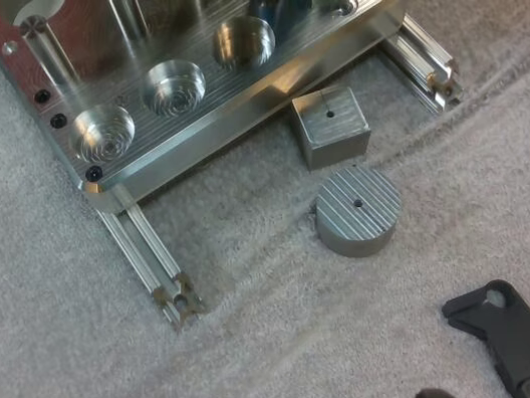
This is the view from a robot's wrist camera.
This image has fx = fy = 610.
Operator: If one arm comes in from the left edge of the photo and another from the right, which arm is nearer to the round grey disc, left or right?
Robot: right
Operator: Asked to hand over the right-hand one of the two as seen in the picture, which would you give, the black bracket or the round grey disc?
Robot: the black bracket
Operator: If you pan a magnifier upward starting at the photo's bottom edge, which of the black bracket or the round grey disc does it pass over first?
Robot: the black bracket
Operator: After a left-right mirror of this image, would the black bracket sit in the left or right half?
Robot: left
